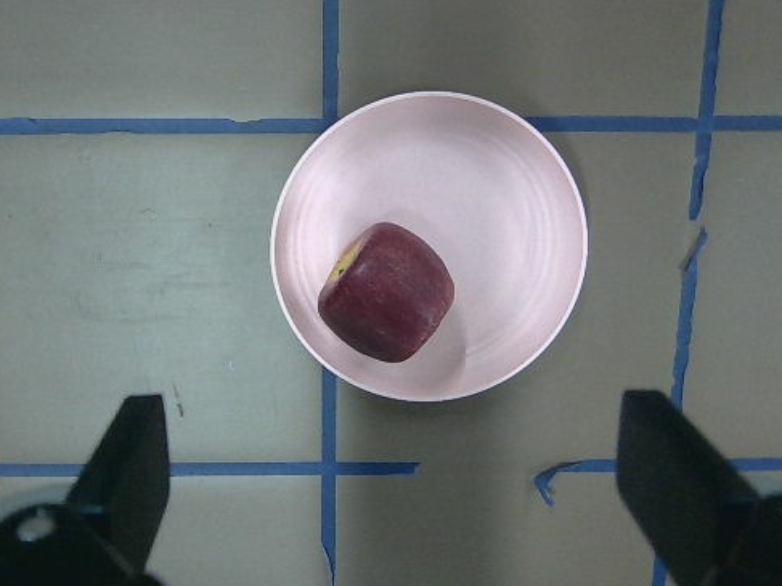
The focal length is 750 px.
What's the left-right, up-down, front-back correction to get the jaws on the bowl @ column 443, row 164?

Right 4.9 centimetres, then up 1.3 centimetres, then forward 33.0 centimetres.

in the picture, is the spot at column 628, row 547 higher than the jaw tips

No.

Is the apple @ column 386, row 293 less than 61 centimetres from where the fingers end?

Yes.

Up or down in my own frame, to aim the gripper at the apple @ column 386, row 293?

Down.

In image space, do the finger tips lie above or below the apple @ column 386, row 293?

Below.

